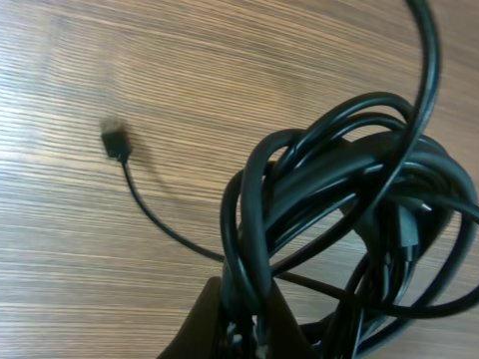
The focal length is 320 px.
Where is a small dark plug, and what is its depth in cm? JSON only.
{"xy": [115, 136], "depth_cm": 21.2}
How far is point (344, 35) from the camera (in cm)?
25.0
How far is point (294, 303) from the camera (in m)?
0.253
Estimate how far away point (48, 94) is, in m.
0.200
